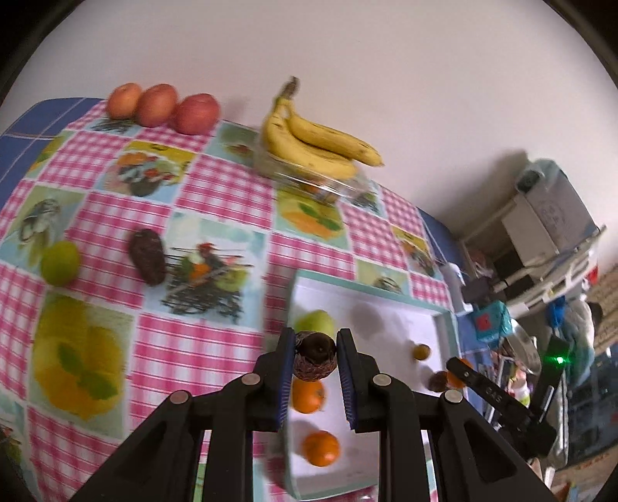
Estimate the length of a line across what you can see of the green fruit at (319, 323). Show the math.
True size ≈ 3.4 cm
Edges: (299, 319), (334, 326)
Size in the image = √((334 − 299)² + (326 − 319)²) = 36 px
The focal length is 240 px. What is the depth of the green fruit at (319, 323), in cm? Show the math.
Distance = focal length × true size / size in the image = 240 × 3.4 / 36 = 22.7 cm
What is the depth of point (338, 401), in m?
0.22
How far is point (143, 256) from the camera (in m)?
0.17
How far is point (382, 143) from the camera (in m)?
0.43
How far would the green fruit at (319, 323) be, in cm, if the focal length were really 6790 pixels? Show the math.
Distance = focal length × true size / size in the image = 6790 × 3.4 / 36 = 641.3 cm
